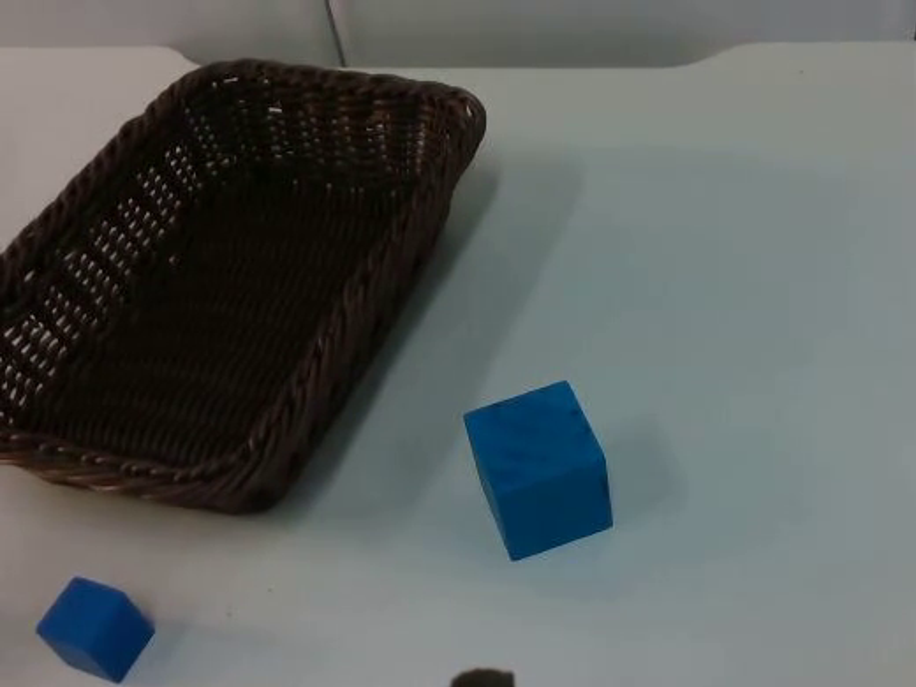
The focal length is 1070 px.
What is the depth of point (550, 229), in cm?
62.3
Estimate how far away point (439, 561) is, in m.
0.479
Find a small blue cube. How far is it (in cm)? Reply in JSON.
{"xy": [97, 627], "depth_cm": 43.7}
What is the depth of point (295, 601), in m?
0.472
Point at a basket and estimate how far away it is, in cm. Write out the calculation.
Pixel: (379, 291)
Endpoints: (54, 200), (381, 340)
Size in pixels = √((381 - 54)² + (340 - 200)²) = 356 px
Physical size ≈ 18.5 cm
Depth = focal length · physical size / size in pixels = 1070 · 18.5 / 356 = 55.6 cm
